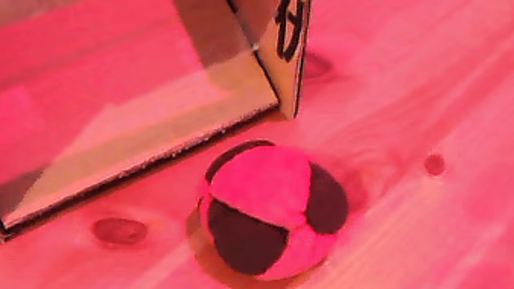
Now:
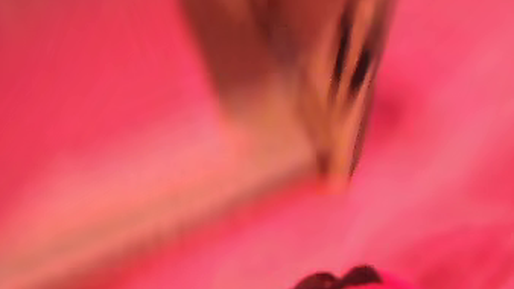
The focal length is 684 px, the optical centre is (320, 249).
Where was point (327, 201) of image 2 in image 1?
[281, 129]
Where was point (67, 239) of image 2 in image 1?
[109, 152]
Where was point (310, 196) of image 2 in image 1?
[269, 127]
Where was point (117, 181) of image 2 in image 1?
[139, 115]
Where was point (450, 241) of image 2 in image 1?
[366, 153]
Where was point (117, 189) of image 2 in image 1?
[140, 120]
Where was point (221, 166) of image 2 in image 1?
[208, 105]
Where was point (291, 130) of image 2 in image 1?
[254, 81]
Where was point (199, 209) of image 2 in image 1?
[195, 133]
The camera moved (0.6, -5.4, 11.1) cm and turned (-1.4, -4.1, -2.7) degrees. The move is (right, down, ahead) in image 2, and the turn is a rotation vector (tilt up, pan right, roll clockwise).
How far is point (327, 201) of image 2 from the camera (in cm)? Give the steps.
Same point in image 1: (281, 129)
Lens distortion: small
Without the rotation = (281, 129) rotated by (1.4, 4.1, 2.7) degrees = (336, 111)
Disparity in y = 111 - 201 = -90 px
Pixels from centre = 111 - 249 = -138 px
Depth = (focal length * move down - pixels from centre * move ahead) / disparity = (684 * (-5.4) - (-138) * 11.1) / (-90) = (-3693.6 - (-1531.8)) / (-90) = -2161.8 / (-90) = 24.0 cm
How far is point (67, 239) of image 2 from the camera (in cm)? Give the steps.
Same point in image 1: (109, 152)
Lens distortion: small
Without the rotation = (109, 152) rotated by (1.4, 4.1, 2.7) degrees = (166, 128)
Disparity in y = 128 - 239 = -111 px
Pixels from centre = 128 - 249 = -121 px
Depth = (focal length * move down - pixels from centre * move ahead) / disparity = (684 * (-5.4) - (-121) * 11.1) / (-111) = (-3693.6 - (-1343.1)) / (-111) = -2350.5 / (-111) = 21.2 cm
